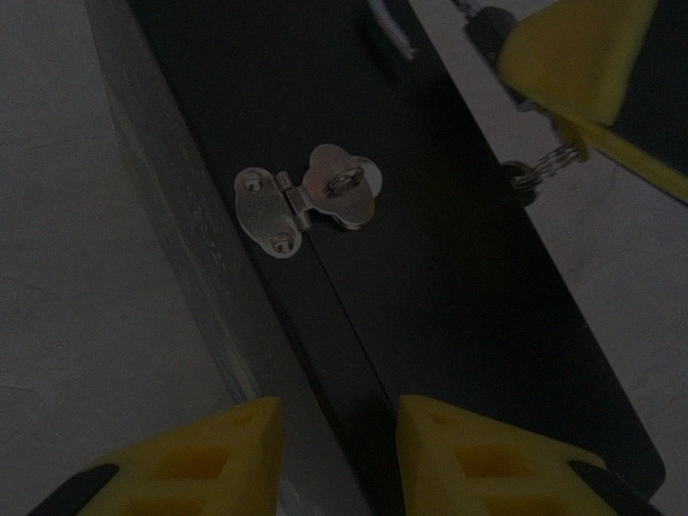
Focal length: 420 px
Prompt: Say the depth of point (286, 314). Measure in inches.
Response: Somewhere near 3.7 in.

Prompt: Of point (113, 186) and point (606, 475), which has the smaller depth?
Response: Closer: point (606, 475)

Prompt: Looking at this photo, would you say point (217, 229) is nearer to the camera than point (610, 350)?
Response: Yes.

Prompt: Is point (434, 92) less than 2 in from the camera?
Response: No.

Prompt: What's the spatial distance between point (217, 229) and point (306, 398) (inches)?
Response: Around 1.9 in, point to point.

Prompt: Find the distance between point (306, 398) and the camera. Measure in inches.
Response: 3.9 in.

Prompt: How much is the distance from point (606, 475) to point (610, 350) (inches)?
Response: Roughly 13.8 in.

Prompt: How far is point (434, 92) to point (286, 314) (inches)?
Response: Close to 3.3 in.

